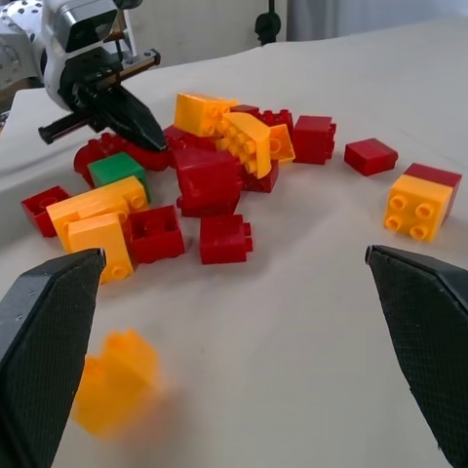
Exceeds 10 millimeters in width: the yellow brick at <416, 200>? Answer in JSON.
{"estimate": true}

